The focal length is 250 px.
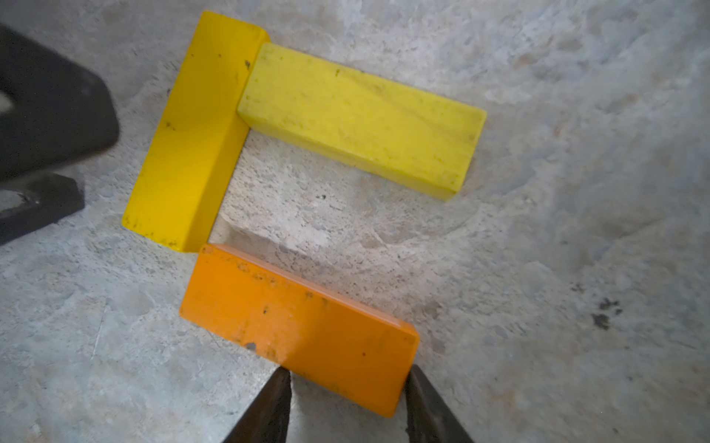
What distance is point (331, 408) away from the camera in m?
0.103

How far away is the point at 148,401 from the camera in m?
0.113

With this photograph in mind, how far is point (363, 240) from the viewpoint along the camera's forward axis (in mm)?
105

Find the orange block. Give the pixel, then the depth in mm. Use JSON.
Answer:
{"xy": [299, 325], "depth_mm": 85}

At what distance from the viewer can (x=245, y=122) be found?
107 millimetres

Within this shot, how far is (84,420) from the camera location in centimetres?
11.6

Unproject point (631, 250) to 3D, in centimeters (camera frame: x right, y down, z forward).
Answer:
(11.0, 0.6, 9.5)

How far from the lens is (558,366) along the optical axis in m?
0.095

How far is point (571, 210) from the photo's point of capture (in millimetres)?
99

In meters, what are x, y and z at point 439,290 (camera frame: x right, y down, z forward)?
(0.039, 0.022, 0.102)

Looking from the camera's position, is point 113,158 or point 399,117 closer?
point 399,117

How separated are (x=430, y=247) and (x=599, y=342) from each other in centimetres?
7.0

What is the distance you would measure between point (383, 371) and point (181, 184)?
0.100m

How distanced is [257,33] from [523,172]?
121mm

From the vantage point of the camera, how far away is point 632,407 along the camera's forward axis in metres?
0.091

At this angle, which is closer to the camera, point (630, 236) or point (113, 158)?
point (630, 236)

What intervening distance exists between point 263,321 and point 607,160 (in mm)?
144
